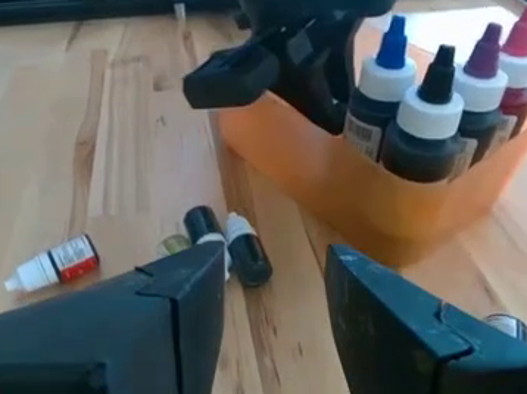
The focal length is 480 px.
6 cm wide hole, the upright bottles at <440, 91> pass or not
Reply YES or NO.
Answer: YES
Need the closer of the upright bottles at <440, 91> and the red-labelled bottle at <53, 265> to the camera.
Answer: the upright bottles
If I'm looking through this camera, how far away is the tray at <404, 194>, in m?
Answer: about 0.232 m
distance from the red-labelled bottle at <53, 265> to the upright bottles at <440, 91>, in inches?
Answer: about 8.3 in
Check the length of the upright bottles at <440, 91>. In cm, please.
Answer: about 6.3 cm
